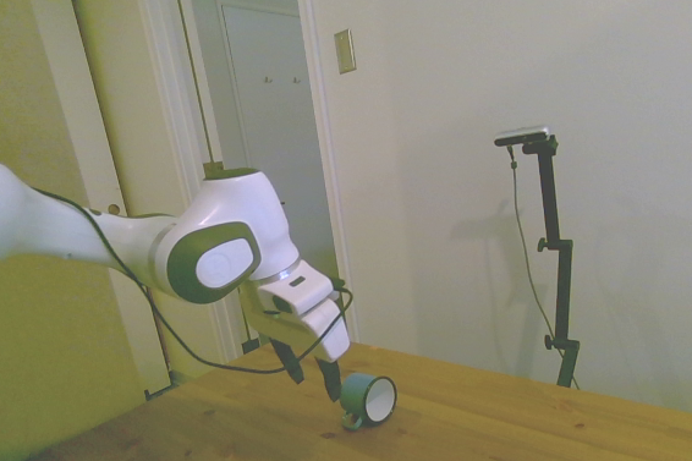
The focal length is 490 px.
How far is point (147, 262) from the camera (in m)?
0.559
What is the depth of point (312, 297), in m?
0.599
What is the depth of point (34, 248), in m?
0.497
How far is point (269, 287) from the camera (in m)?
0.612
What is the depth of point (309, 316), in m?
0.602
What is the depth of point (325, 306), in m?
0.616
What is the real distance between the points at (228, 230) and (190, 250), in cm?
4.8
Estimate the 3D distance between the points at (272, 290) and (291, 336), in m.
0.093
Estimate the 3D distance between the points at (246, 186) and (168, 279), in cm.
13.8
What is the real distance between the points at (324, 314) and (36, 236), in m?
0.317
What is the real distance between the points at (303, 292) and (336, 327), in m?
0.063
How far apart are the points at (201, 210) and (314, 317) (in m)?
0.183
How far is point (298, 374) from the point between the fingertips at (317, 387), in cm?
4.1
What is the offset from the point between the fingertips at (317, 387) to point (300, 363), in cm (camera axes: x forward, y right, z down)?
2.1, -2.9, -3.2
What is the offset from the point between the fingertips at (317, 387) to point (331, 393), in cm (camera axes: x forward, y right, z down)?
-4.6, 2.6, -0.2
